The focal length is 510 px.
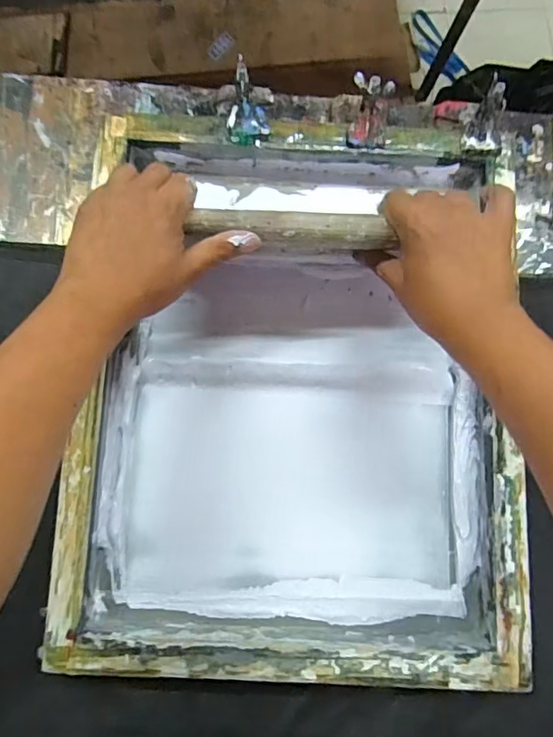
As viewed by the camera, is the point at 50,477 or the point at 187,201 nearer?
the point at 50,477

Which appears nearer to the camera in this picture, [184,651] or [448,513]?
[184,651]

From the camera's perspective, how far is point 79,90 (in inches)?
21.82

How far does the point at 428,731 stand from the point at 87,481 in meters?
0.368

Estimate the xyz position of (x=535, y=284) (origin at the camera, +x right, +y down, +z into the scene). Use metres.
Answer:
(0.267, -0.086, 0.527)

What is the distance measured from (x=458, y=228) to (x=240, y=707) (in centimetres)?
43.9

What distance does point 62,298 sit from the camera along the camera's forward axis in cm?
33.6

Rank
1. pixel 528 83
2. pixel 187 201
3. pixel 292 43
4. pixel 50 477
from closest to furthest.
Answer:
1. pixel 50 477
2. pixel 187 201
3. pixel 528 83
4. pixel 292 43

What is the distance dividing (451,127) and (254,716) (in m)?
0.611

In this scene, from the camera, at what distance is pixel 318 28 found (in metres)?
1.526

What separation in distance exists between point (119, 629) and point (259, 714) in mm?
144

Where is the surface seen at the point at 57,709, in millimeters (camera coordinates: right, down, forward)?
(-190, 296, 444)

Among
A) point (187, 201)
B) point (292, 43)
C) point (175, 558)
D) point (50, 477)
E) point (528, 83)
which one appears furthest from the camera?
point (292, 43)

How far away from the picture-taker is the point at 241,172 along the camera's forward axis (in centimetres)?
53.5

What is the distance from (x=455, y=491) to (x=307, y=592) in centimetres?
16.7

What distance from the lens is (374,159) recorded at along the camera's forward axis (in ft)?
1.696

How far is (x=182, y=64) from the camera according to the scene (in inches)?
59.53

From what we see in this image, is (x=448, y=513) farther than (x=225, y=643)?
Yes

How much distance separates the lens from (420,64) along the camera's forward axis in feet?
5.041

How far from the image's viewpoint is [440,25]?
1.546m

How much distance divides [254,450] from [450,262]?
24.7 cm

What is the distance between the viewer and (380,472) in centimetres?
49.1

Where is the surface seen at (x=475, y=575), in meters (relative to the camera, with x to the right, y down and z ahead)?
(0.186, 0.193, 0.476)
